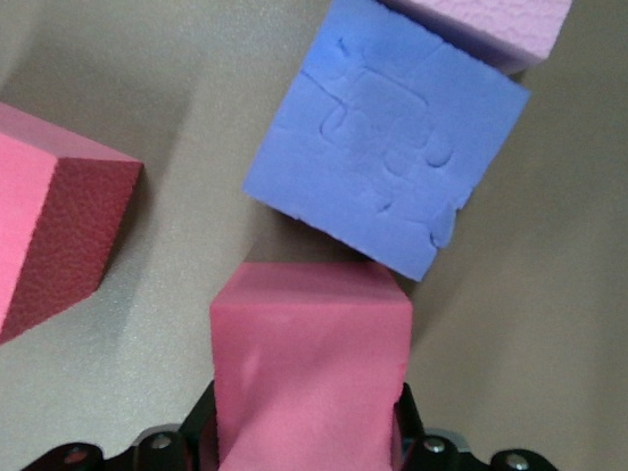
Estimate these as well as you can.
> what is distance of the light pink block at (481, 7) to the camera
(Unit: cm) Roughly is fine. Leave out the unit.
11
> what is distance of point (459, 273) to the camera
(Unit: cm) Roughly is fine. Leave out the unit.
19
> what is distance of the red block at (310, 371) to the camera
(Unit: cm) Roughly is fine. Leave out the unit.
13
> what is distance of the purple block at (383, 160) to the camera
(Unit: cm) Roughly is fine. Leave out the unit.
12
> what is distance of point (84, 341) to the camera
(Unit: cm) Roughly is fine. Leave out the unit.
19
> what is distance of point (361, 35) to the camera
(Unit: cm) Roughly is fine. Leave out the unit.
12
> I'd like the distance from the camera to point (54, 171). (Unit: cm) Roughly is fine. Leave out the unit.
12
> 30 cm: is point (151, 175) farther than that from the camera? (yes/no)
No
